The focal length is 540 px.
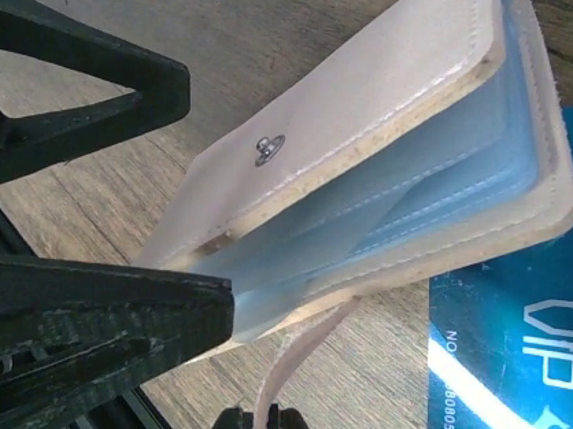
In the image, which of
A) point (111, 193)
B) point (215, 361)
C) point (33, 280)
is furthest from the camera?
point (111, 193)

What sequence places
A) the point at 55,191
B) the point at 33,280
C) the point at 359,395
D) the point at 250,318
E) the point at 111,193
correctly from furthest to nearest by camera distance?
the point at 55,191, the point at 111,193, the point at 359,395, the point at 250,318, the point at 33,280

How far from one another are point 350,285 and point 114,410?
193 mm

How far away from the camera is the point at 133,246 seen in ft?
0.74

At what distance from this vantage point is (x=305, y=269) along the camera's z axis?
10.6 centimetres

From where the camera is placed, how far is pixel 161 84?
0.491 feet

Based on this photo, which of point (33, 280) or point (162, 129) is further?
point (162, 129)

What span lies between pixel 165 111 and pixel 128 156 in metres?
0.08

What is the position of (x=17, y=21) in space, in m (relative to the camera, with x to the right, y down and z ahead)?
(-0.066, -0.047, 0.128)

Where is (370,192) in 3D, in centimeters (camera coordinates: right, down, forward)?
(1.5, -0.4, 9.8)

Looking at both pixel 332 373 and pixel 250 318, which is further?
pixel 332 373

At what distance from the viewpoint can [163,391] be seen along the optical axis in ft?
0.71

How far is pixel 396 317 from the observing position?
0.15 metres

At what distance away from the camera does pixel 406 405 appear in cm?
14.9

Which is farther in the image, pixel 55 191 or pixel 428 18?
pixel 55 191

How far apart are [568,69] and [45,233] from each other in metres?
0.24

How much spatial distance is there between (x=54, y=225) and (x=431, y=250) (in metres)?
0.23

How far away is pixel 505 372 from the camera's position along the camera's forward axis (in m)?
0.13

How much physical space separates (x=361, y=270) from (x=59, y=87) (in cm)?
21.7

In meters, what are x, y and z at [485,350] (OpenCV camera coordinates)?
(0.050, 0.034, 0.136)

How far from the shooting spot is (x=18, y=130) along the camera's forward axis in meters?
0.16

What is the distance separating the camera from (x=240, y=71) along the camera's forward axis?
0.19 meters

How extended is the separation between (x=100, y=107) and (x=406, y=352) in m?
0.11
